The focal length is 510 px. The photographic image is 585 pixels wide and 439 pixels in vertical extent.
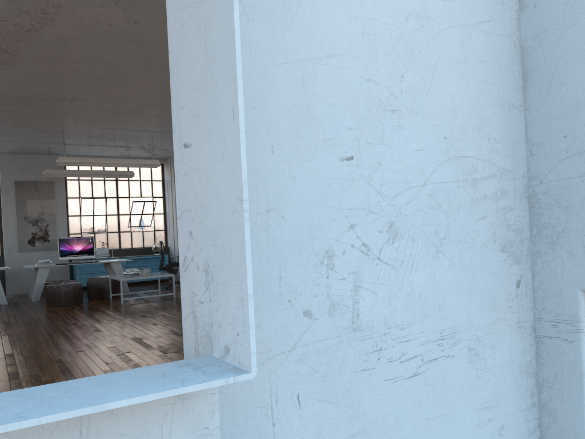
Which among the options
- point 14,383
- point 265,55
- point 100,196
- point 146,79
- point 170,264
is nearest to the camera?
point 265,55

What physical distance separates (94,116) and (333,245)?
829 cm

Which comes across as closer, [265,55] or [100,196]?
[265,55]

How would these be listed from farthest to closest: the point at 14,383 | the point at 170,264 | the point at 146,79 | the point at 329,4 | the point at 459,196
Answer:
1. the point at 170,264
2. the point at 146,79
3. the point at 14,383
4. the point at 459,196
5. the point at 329,4

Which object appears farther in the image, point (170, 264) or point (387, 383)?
point (170, 264)

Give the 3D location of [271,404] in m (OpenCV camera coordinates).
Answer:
(-0.05, 0.44, 1.30)

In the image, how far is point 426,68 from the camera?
1.62 metres

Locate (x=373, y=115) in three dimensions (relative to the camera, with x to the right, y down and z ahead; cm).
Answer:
(24, -35, 150)

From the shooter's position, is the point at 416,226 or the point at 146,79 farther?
the point at 146,79

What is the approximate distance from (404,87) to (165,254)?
12198 mm

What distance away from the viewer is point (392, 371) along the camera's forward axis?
152 cm

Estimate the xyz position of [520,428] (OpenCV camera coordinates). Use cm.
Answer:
(82, 70, 183)

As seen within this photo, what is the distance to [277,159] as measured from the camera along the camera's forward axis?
133 cm

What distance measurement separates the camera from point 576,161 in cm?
172

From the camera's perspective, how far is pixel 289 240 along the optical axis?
134 cm

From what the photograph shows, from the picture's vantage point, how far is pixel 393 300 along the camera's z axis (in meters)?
1.53

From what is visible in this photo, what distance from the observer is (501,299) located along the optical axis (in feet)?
5.86

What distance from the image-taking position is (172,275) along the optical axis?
956 cm

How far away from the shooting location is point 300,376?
1.35 metres

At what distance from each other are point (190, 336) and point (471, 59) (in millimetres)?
1320

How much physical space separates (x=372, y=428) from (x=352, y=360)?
0.71 ft

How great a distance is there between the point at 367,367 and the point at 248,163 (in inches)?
26.7

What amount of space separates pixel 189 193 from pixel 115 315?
710cm
